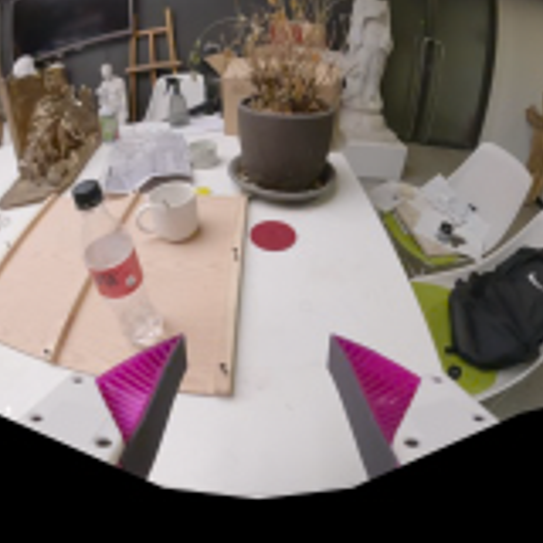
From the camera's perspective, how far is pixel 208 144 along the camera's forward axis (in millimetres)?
780

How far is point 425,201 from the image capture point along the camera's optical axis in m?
1.19

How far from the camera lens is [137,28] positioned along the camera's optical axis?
1.70m

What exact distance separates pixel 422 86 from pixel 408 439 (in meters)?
3.53

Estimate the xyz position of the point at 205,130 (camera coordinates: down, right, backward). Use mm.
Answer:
(-512, -243, -982)

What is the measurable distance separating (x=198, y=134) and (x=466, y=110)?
11.472 feet

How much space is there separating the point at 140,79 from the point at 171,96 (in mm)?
1769

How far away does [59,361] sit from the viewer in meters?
0.35

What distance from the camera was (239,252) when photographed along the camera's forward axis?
0.51 meters

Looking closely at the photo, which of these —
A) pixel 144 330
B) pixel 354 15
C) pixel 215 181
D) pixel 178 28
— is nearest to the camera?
pixel 144 330

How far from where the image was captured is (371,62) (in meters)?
1.68

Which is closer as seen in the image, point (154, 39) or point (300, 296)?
point (300, 296)

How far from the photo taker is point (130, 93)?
2.14 metres

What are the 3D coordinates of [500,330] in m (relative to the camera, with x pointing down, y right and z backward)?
(0.187, 0.612, -0.598)

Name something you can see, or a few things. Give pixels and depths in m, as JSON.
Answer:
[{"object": "wooden board", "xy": [49, 266], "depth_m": 0.479}, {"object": "table", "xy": [303, 310], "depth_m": 0.457}, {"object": "bottle", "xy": [117, 276], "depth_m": 0.285}, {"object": "plant pot", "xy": [286, 144], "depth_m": 0.566}, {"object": "black bag", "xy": [507, 303], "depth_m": 0.629}, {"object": "cup", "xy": [171, 208], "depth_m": 0.483}]

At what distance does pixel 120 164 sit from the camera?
0.77 meters

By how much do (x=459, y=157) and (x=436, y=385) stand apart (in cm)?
377.0

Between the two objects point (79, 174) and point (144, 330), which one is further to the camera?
point (79, 174)
